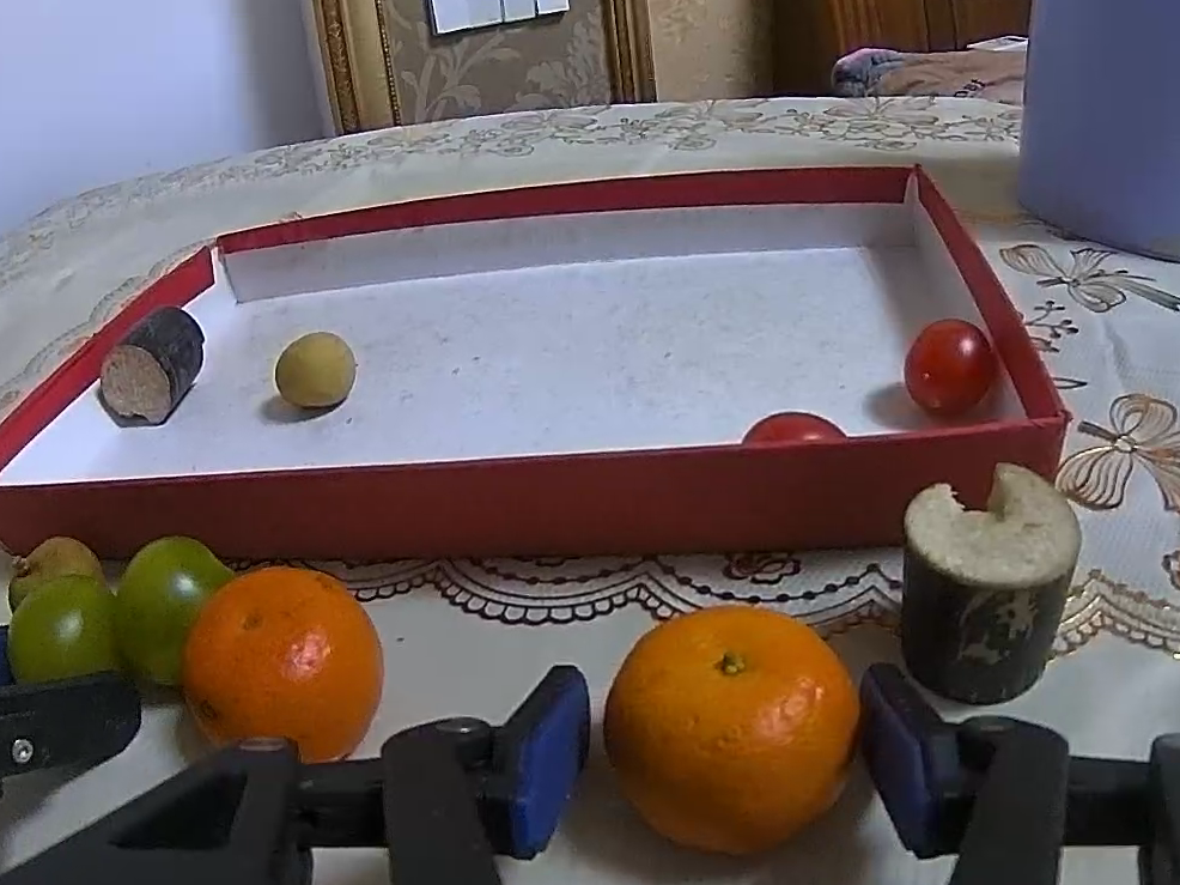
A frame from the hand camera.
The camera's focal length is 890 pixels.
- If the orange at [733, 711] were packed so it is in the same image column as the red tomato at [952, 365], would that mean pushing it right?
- Yes.
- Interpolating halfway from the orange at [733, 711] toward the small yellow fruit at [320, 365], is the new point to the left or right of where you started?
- Left.
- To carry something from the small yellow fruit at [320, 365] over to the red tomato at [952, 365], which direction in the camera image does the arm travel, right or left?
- Right.
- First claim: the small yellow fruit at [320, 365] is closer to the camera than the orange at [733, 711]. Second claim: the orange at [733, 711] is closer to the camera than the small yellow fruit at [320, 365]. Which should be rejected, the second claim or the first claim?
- The first claim.
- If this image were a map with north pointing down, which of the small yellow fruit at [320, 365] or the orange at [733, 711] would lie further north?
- The orange.
